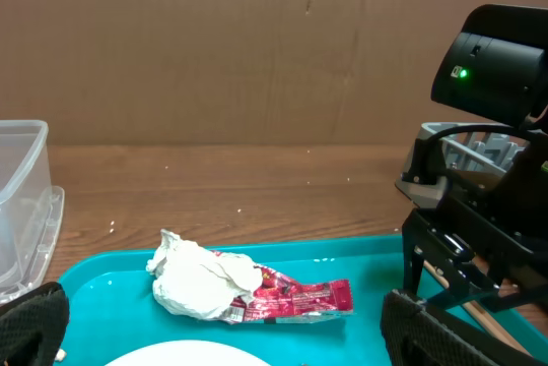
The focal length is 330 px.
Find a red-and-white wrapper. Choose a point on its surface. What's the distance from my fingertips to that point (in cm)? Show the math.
Where the fingertips would meet: pixel (223, 301), depth ≈ 9.5 cm
Red-and-white wrapper: pixel (289, 301), depth ≈ 28.0 cm
Forward = object depth - fingertip depth = 28.0 - 9.5 = 18.5 cm
Right of the fingertips ≈ 5.5 cm
Down from the fingertips ≈ 6.6 cm
Straight-line distance = sqrt(forward^2 + right^2 + down^2) = sqrt(18.5^2 + 5.5^2 + 6.6^2) = 20.4 cm
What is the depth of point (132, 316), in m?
0.283
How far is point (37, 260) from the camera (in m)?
0.324
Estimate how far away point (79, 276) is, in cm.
30.4
